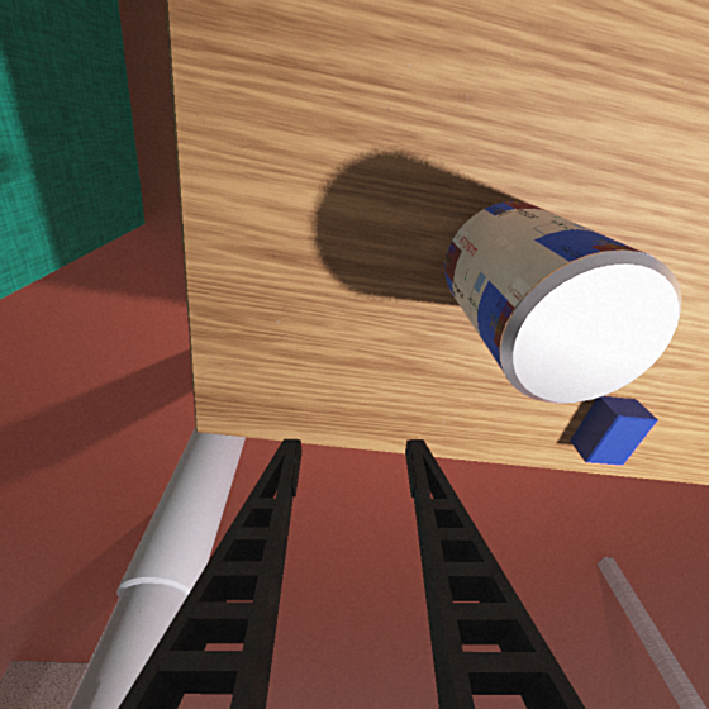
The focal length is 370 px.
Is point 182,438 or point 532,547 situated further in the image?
point 532,547

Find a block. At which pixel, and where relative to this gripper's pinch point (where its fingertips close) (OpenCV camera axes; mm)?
[612, 431], offset (209, 29, 164)

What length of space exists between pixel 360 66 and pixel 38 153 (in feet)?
1.759

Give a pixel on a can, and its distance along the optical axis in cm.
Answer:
(560, 301), 14.3 cm

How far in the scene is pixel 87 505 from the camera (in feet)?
4.305

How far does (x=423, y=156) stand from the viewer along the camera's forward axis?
8.36 inches

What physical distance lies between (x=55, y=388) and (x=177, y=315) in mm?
455

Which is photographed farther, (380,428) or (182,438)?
(182,438)

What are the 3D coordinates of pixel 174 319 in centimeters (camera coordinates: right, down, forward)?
(-45.8, -8.8, 93.0)

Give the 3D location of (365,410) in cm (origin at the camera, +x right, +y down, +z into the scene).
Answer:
(0.9, 4.8, 31.5)

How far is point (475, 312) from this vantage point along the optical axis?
18.8 centimetres

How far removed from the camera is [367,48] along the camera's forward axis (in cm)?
18.6

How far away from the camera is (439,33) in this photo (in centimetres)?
18.3

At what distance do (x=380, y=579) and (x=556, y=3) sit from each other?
1885mm

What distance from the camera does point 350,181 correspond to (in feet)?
0.717

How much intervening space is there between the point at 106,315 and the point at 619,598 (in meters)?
2.107

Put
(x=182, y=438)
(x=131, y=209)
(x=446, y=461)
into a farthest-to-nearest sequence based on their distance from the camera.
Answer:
(x=446, y=461), (x=182, y=438), (x=131, y=209)

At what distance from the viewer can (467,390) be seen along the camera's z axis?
12.07 inches

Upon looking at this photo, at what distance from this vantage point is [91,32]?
1.840 feet
